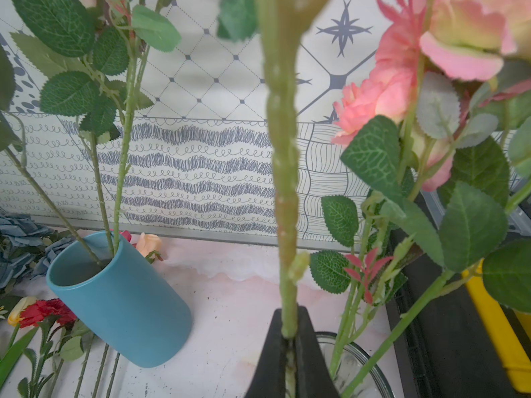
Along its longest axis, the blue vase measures 8in.
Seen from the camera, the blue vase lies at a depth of 10in.
